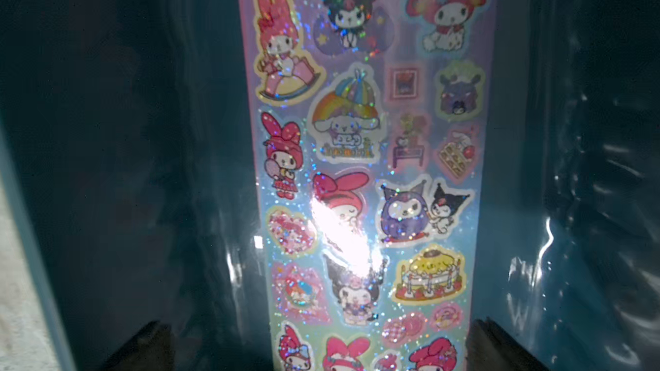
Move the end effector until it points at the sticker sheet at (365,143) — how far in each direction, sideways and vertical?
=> That's 0.7 inches to the right and 1.5 inches up.
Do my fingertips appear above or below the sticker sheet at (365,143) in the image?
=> The fingertips appear below the sticker sheet at (365,143) in the image.
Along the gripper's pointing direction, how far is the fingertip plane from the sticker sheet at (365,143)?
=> Roughly 1.6 inches.
